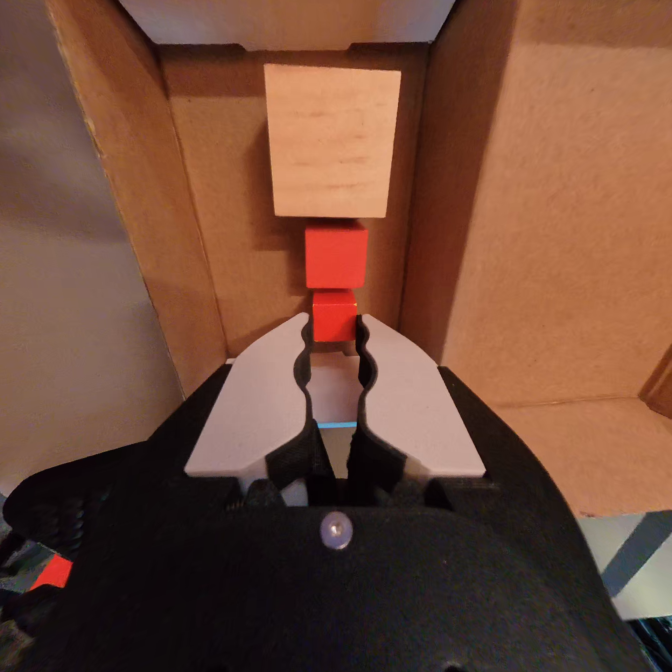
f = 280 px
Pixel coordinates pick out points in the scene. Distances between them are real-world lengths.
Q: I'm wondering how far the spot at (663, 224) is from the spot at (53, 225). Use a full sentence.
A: The actual distance between the spot at (53, 225) and the spot at (663, 224) is close to 24.4 centimeters.
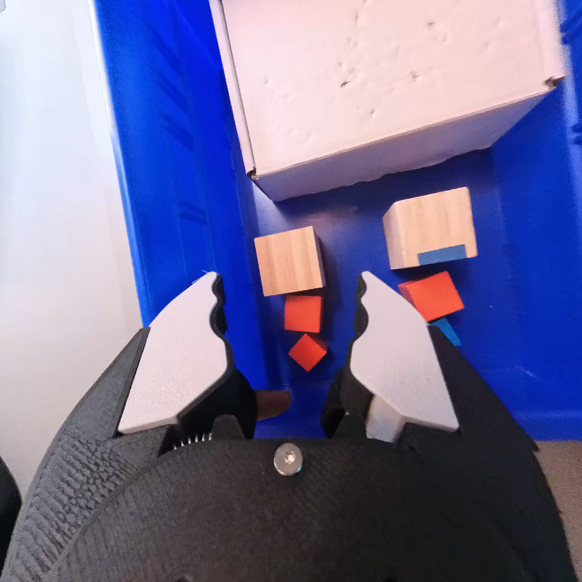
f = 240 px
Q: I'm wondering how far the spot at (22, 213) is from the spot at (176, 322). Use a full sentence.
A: The actual distance between the spot at (176, 322) and the spot at (22, 213) is close to 31.6 centimeters.
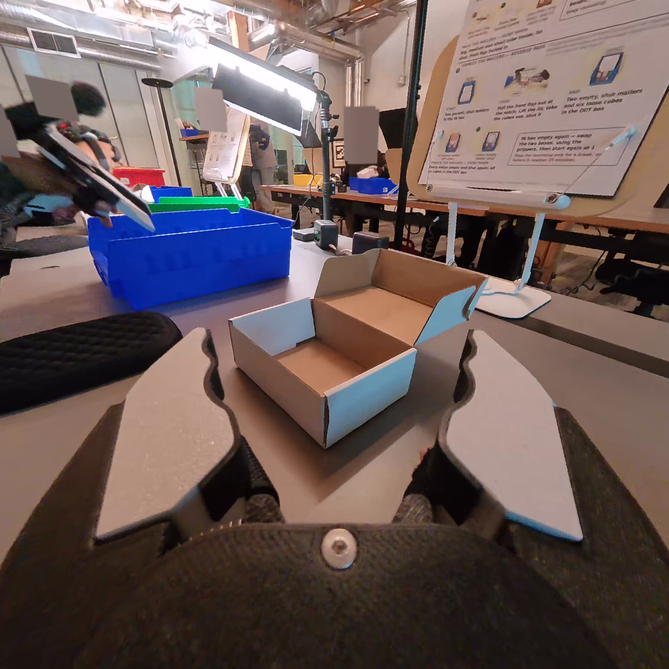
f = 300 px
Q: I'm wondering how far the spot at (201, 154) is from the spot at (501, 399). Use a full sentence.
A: The actual distance between the spot at (501, 399) and the spot at (201, 154) is close to 588.7 centimeters.
